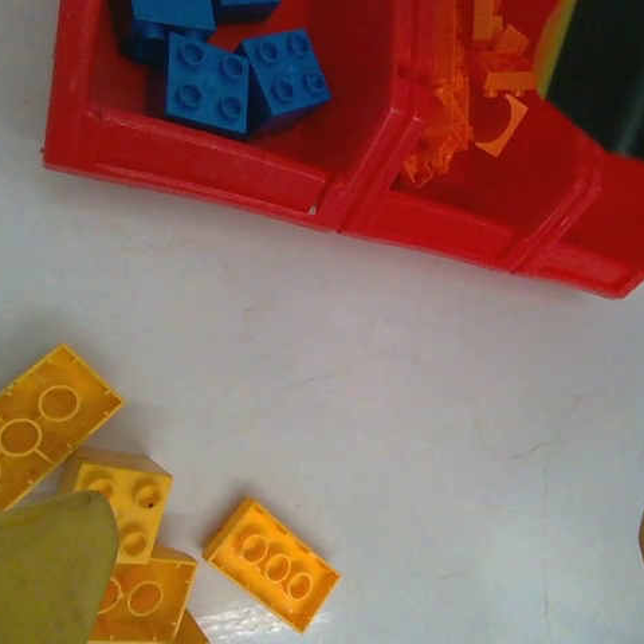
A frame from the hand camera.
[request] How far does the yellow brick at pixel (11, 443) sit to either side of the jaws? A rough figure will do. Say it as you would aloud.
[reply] left one hundred twenty-four millimetres
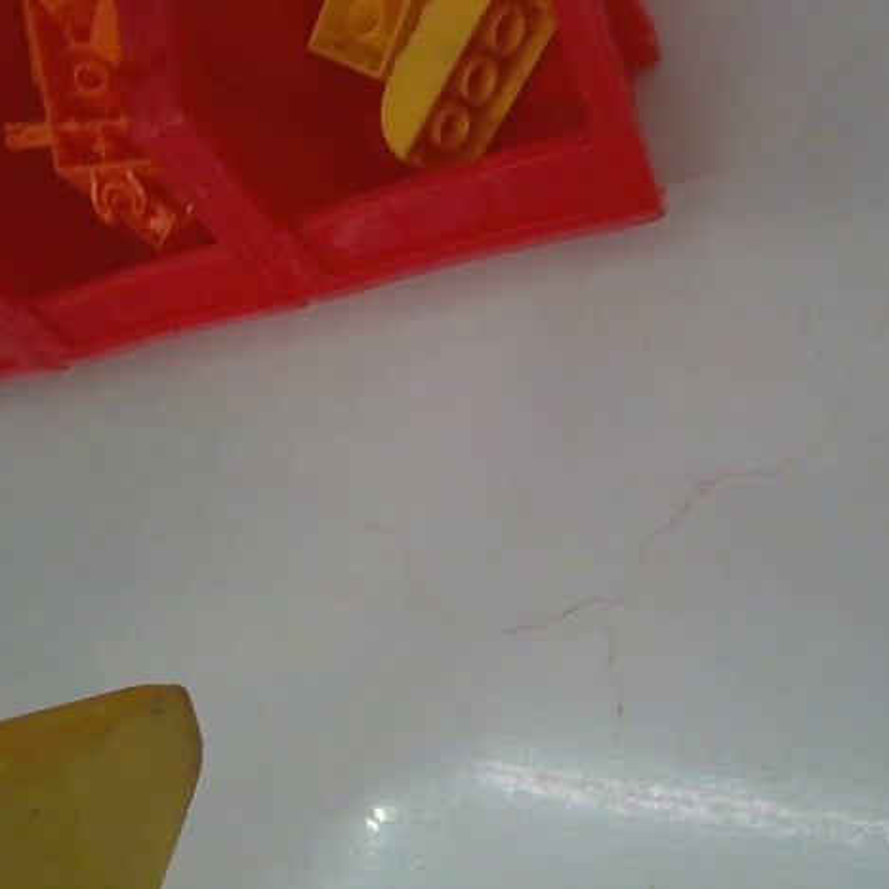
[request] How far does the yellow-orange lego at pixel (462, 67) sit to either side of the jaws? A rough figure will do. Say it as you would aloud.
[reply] left thirty-one millimetres
